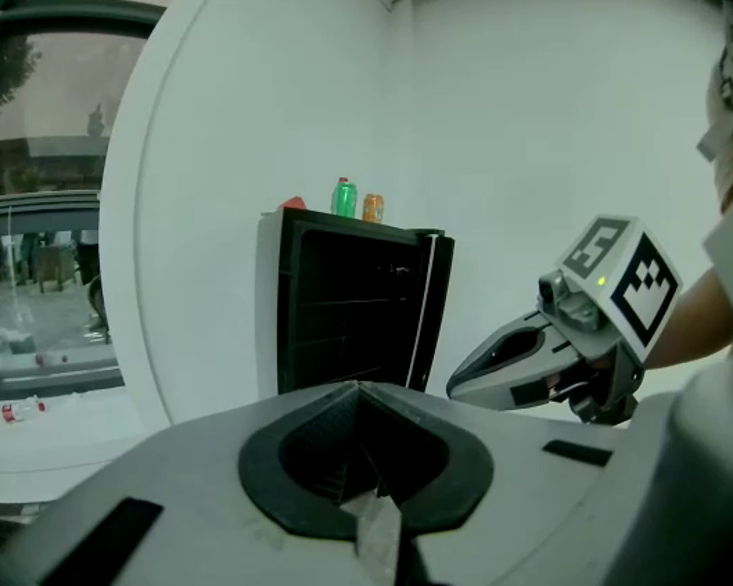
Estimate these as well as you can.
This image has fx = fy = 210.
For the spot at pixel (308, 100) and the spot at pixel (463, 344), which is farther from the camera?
The spot at pixel (463, 344).
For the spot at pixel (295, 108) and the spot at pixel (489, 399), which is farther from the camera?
The spot at pixel (295, 108).
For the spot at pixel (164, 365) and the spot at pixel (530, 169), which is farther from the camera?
The spot at pixel (530, 169).
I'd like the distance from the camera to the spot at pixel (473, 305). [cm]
76.5 centimetres.
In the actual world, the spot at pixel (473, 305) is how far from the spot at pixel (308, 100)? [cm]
95.1 centimetres.
